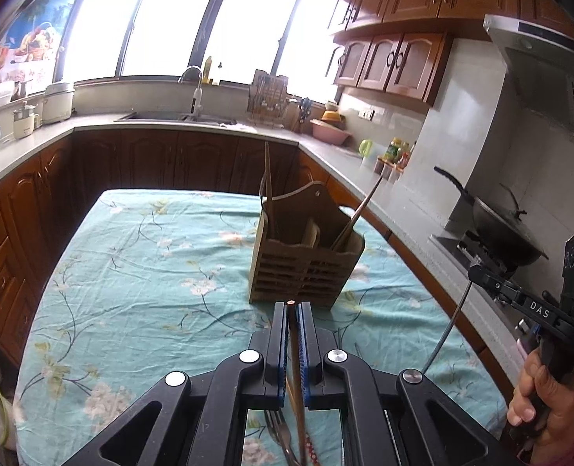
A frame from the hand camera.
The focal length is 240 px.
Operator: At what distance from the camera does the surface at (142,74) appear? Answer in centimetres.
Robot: About 137.8 centimetres.
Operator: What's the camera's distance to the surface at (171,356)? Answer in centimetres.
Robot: About 25.0 centimetres from the camera.
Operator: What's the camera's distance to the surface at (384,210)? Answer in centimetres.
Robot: It's roughly 74.5 centimetres from the lens.
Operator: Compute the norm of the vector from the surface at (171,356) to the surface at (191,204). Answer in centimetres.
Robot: 38.6 centimetres
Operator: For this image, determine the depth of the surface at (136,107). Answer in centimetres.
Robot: The surface at (136,107) sits about 140.5 centimetres away.
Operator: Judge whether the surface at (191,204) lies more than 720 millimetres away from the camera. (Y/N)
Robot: N.
